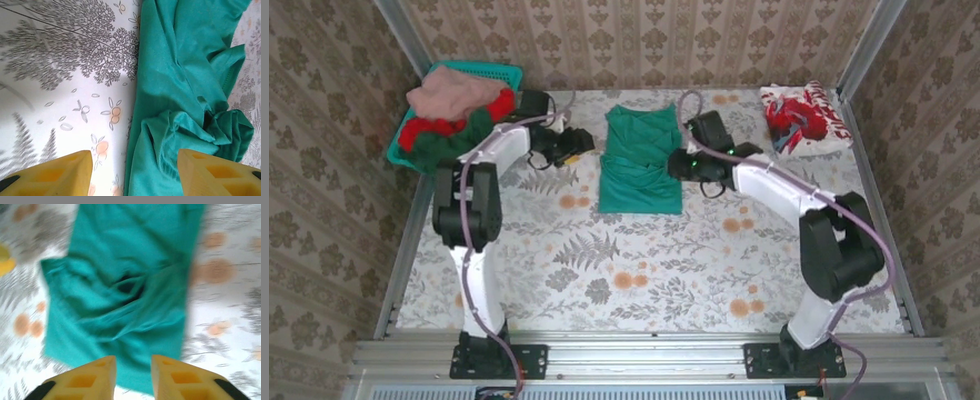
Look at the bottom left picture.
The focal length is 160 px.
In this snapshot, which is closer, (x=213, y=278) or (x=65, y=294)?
(x=213, y=278)

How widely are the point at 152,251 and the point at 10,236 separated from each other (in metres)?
0.33

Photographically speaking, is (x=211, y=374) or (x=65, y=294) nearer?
(x=211, y=374)

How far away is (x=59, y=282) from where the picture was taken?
8.97 inches

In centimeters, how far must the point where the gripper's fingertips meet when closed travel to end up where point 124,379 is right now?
11.7

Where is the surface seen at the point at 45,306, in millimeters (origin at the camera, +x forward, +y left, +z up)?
(276, 150, -9)

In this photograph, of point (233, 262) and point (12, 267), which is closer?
point (233, 262)

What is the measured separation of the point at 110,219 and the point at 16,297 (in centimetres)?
23.7

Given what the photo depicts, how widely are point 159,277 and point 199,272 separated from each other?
48 millimetres

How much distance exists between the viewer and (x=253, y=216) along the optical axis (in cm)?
17.9

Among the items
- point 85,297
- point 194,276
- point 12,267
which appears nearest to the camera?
point 194,276

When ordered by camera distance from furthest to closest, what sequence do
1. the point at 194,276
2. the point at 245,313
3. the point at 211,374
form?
the point at 194,276 → the point at 245,313 → the point at 211,374

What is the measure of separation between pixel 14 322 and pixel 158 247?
29.7 centimetres

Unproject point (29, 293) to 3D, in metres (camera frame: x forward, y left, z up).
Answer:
(0.295, 0.191, 0.015)

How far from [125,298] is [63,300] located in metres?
0.09

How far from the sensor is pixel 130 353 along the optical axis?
193 mm

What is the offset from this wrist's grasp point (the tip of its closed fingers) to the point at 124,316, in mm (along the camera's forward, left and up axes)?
(102, 10, 18)

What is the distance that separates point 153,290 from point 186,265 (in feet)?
0.16

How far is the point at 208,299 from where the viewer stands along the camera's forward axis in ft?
0.61

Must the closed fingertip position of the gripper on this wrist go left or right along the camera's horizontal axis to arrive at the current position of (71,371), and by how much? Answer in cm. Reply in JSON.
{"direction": "left", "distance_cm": 2.8}

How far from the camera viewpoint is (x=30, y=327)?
0.931 feet

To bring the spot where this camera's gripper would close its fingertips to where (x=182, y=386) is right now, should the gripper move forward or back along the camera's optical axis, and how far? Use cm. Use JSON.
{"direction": "back", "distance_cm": 3.4}

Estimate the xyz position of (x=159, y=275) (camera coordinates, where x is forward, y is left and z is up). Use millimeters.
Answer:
(197, -34, 33)

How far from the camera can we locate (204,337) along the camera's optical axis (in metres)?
0.18

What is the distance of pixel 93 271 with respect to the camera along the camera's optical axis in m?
0.22

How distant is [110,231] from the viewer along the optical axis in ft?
0.75

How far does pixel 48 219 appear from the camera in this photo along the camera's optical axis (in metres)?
0.30
